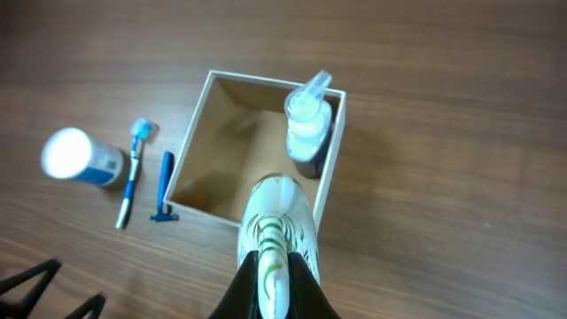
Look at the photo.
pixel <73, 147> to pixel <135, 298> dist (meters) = 0.245
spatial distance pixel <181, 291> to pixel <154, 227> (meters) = 0.108
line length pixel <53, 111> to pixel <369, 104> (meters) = 0.596
